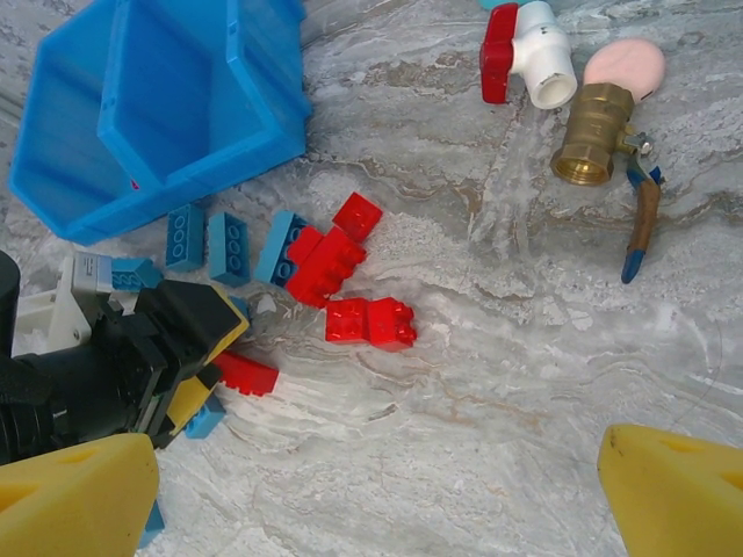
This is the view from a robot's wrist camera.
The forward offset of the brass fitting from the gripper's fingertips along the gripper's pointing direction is 9.2in.
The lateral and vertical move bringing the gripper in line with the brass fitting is 5.7in to the right and 1.9in up.
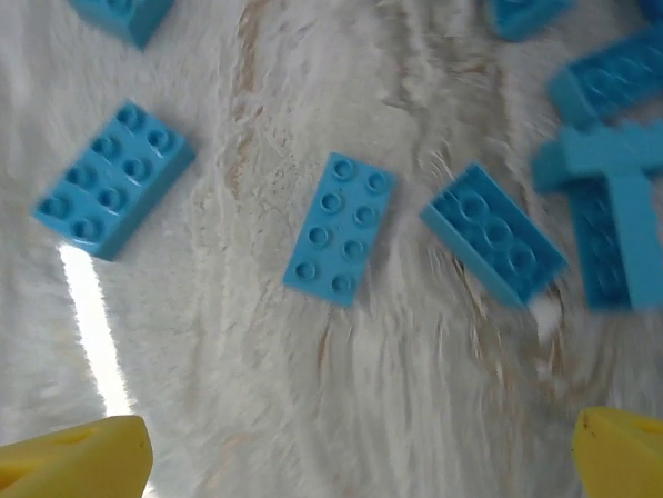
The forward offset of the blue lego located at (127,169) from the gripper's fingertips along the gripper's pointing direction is 4.5in.
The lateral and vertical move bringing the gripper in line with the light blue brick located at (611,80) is 5.0in to the right and 2.5in up.
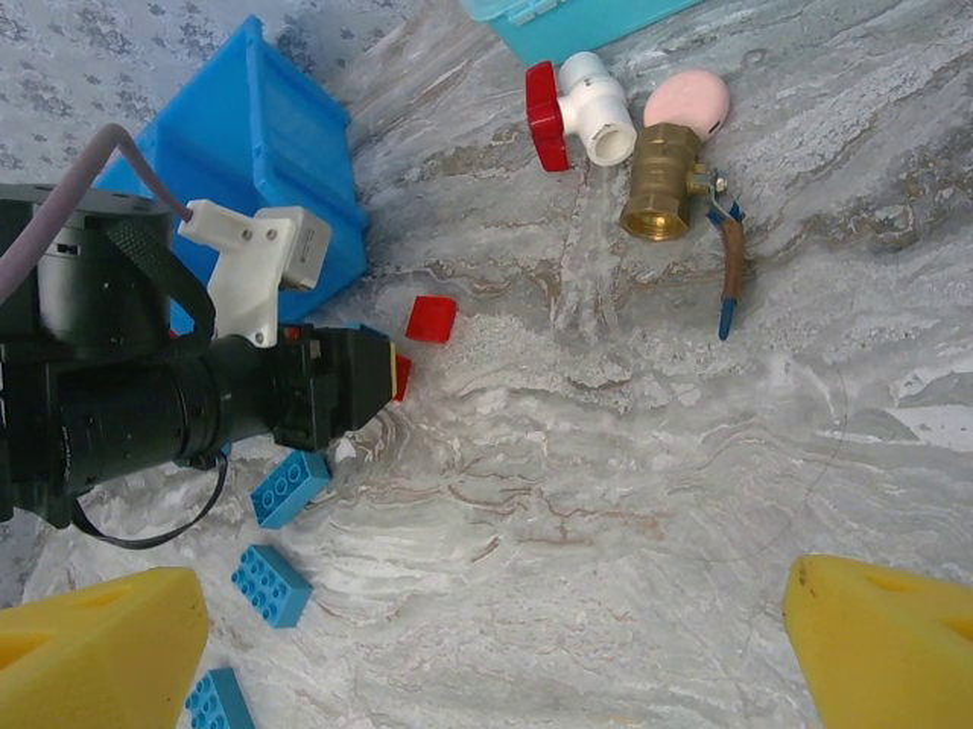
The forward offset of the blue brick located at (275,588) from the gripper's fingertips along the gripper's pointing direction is 9.4in.
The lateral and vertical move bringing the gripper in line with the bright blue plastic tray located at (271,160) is 6.1in to the left and 1.0in up.
